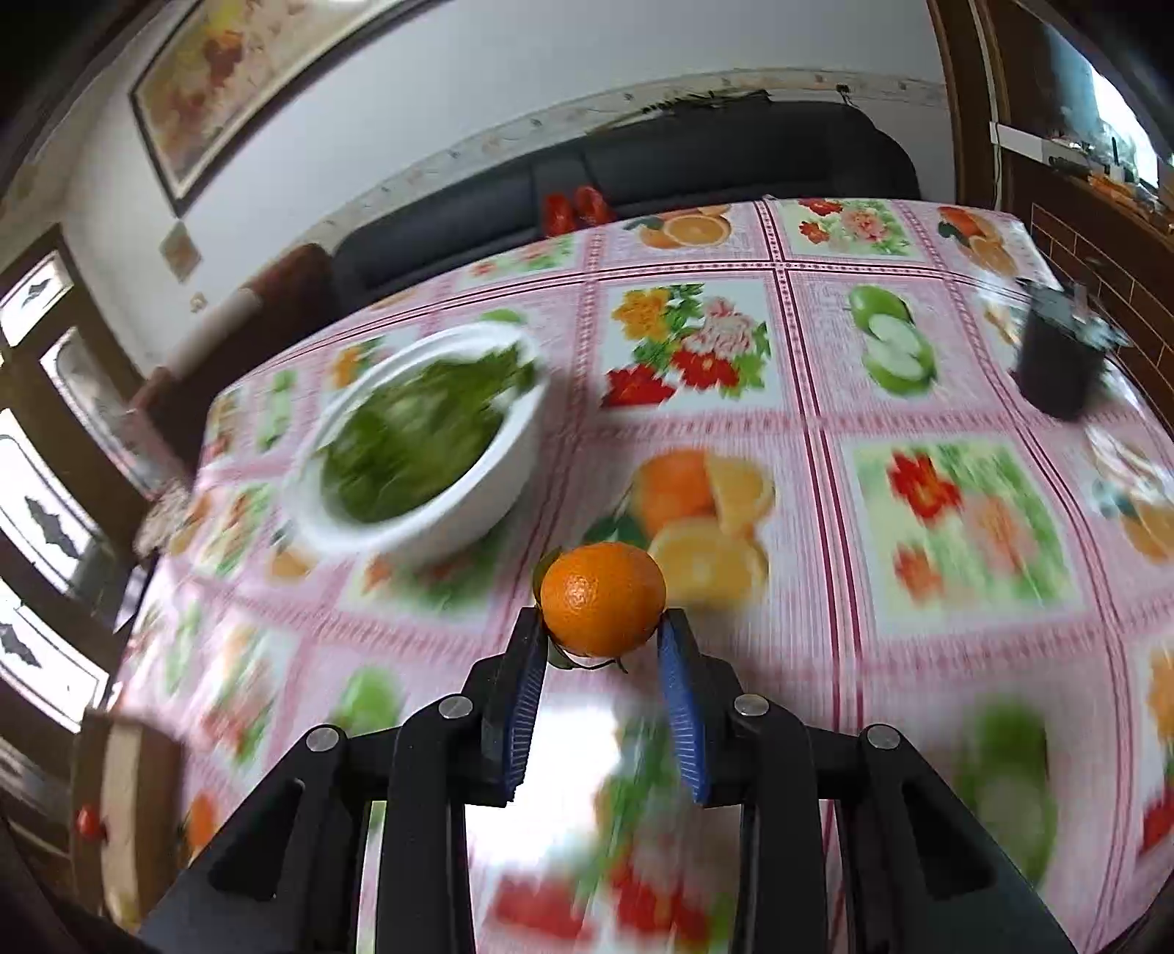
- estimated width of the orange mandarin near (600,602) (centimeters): 3
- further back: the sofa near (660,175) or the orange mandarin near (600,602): sofa
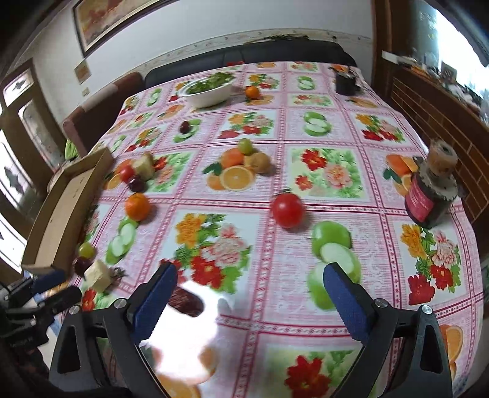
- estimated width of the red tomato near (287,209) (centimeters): 3
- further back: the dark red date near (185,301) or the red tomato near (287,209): red tomato
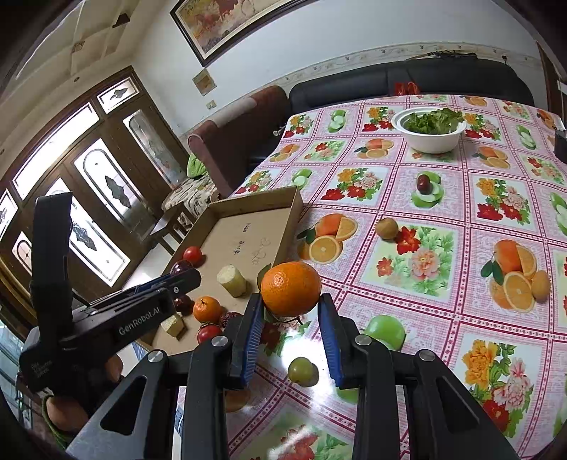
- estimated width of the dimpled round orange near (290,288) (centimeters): 3
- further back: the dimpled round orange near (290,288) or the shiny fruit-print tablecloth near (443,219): shiny fruit-print tablecloth
